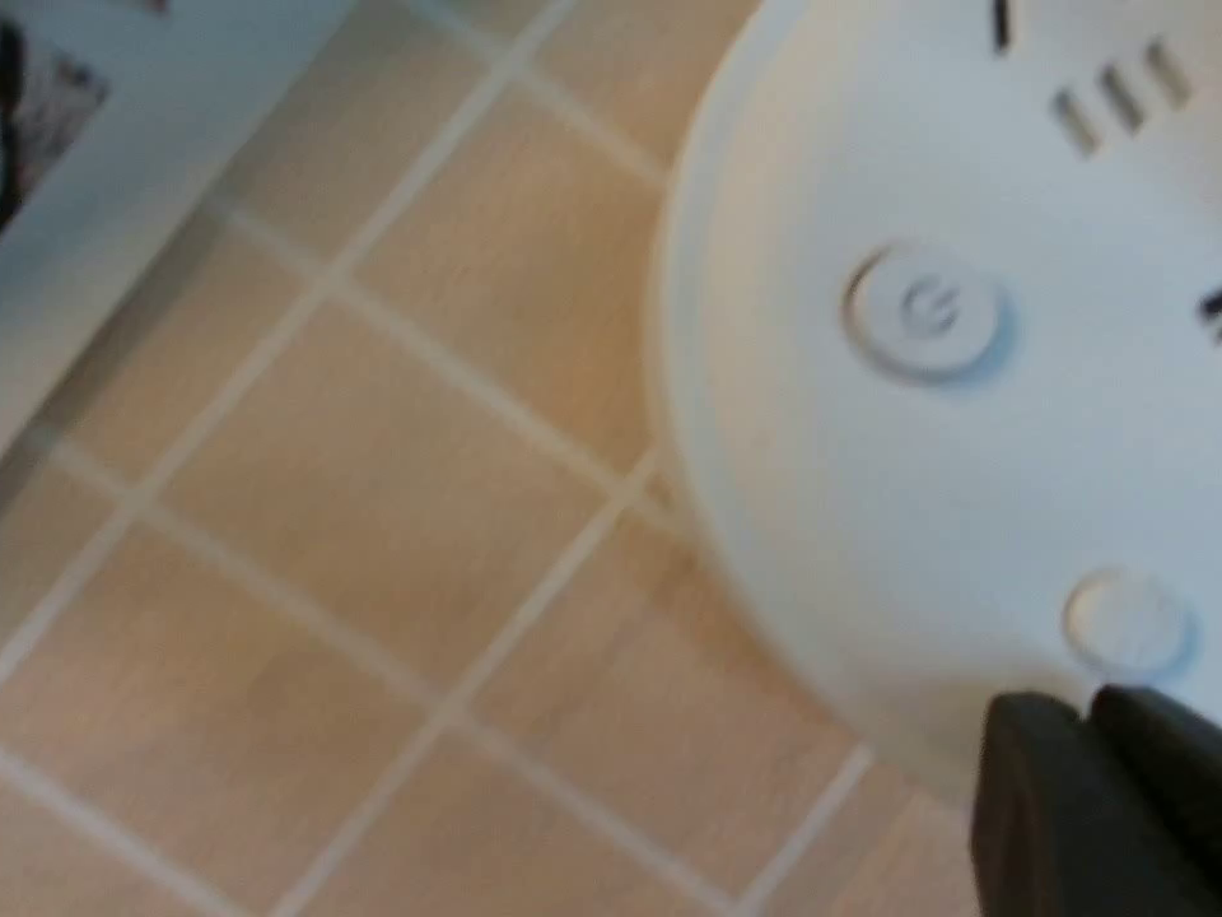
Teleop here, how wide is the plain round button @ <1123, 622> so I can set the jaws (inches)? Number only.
0.6

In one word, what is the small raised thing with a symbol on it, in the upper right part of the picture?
Button

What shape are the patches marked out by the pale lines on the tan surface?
Roughly square

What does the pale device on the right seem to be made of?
It seems to be made of smooth white plastic.

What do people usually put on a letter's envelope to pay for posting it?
A postage stamp

